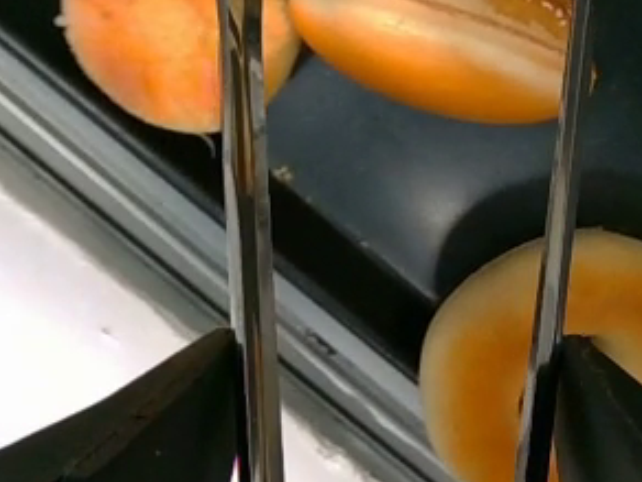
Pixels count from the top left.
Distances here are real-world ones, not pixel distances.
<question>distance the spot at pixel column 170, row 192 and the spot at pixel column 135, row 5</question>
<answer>65 millimetres</answer>
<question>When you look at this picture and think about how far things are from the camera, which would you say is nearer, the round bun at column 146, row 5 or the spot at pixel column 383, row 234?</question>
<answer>the round bun at column 146, row 5</answer>
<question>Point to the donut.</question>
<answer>column 629, row 324</answer>
